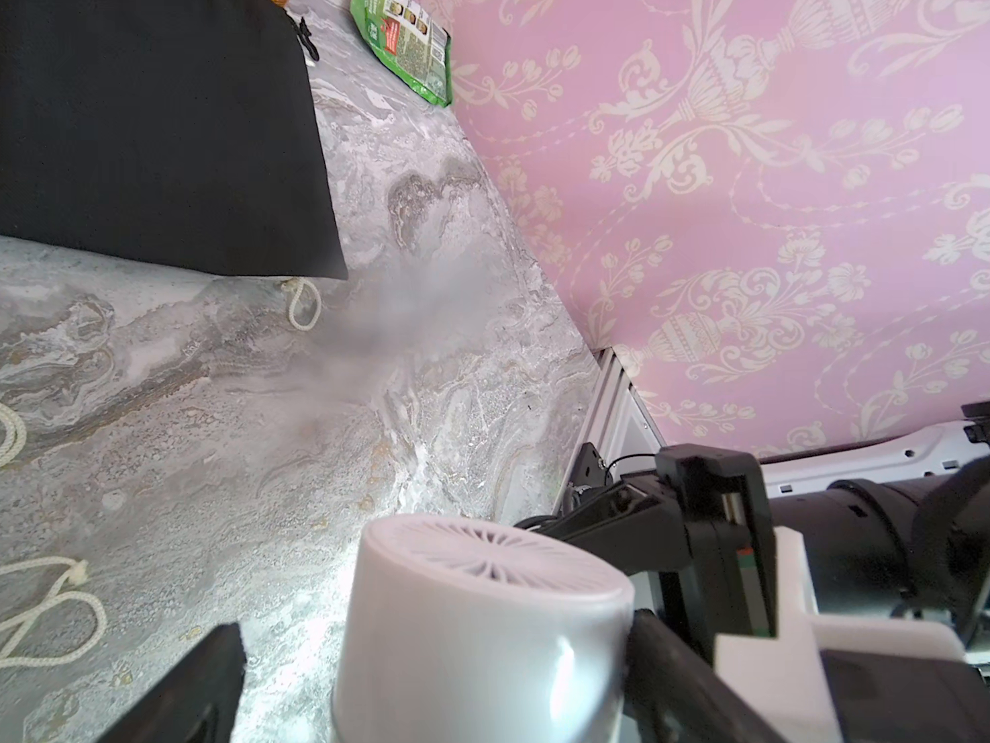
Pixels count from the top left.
The Euclidean distance from the gripper fingertips to the black fabric pouch at pixel x=153, y=155 is 33.0 cm.
